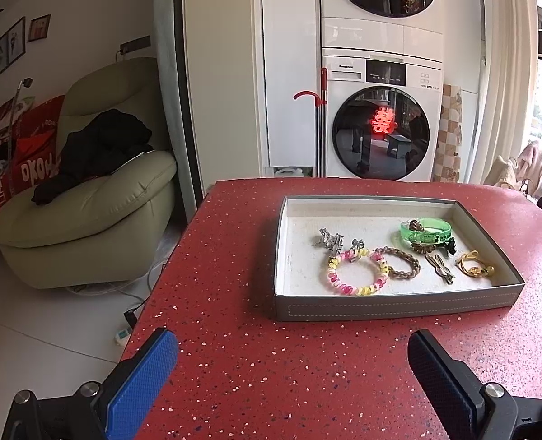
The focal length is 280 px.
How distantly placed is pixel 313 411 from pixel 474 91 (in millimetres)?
1763

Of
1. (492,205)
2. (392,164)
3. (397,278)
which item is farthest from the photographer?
(392,164)

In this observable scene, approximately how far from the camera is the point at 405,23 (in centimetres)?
93.9

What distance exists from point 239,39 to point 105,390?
3.487 ft

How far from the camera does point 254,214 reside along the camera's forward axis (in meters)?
0.460

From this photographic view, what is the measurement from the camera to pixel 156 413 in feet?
0.589

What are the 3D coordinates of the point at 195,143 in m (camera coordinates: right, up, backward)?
(-0.308, 0.313, -1.078)

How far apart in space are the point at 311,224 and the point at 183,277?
0.198 m

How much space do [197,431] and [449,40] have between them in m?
1.777

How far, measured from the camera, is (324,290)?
29.2cm

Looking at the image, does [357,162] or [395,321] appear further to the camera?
[357,162]

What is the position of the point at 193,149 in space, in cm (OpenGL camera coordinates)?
(-32.0, 29.4, -109.8)

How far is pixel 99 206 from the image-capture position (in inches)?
32.65

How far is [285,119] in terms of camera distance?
1292 mm

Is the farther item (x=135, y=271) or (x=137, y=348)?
(x=135, y=271)

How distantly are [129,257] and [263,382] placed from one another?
899mm

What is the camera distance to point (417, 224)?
351 millimetres

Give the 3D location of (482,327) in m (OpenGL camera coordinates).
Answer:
(0.223, -0.109, -0.216)

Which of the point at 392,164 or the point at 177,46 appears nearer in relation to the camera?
the point at 177,46

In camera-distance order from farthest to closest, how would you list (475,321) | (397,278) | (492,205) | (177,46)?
(177,46), (492,205), (397,278), (475,321)

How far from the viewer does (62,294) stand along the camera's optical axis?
3.613ft

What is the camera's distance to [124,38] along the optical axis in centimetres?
150.1

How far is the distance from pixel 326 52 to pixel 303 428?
4.307ft
